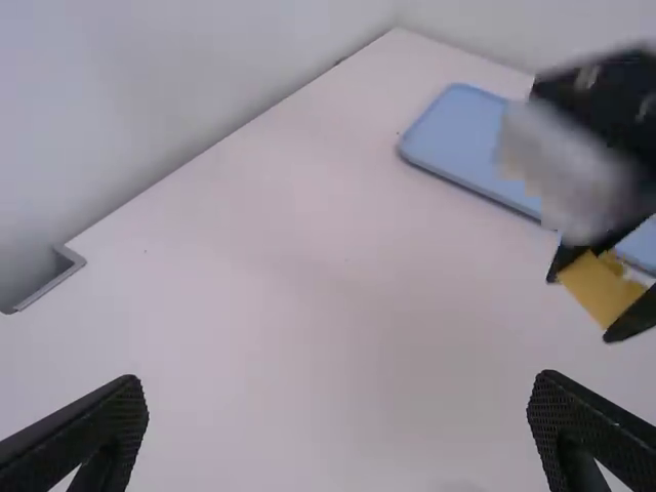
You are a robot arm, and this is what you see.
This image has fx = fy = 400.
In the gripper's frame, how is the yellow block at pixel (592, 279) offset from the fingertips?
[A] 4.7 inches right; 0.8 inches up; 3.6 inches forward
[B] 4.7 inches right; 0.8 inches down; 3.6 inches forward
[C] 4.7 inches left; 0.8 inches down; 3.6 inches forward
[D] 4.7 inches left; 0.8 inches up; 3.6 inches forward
B
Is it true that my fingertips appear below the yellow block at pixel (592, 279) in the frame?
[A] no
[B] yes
B
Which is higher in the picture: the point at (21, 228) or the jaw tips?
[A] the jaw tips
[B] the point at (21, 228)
B
